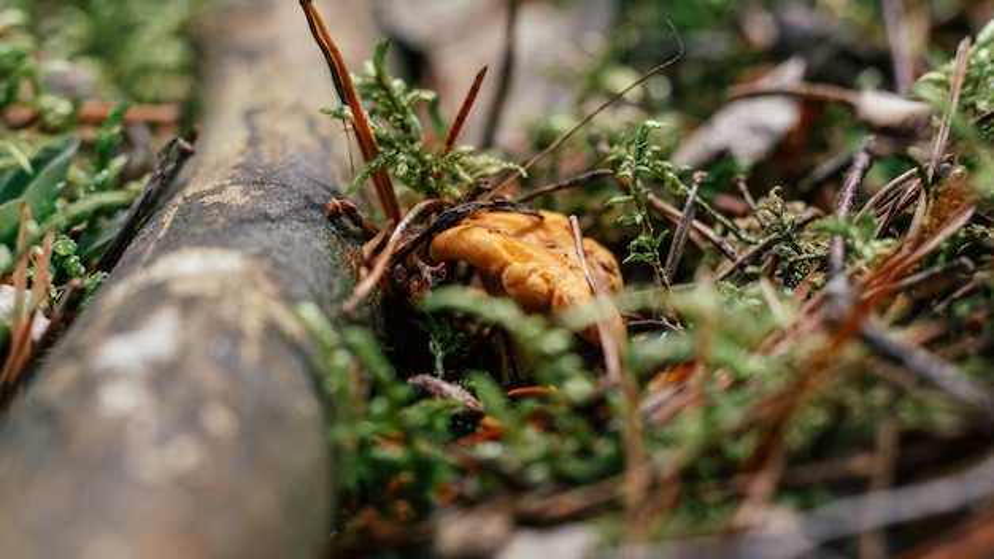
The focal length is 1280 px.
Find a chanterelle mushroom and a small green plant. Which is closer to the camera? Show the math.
Chanterelle mushroom: at (529, 259), depth ≈ 24.0 cm
Small green plant: at (412, 138), depth ≈ 27.1 cm
Depths: 24.0 < 27.1
Closer: chanterelle mushroom
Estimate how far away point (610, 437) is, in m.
0.212
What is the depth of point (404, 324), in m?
0.254
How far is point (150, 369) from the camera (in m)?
0.197
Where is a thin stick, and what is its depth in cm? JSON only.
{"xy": [589, 116], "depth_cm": 26.5}
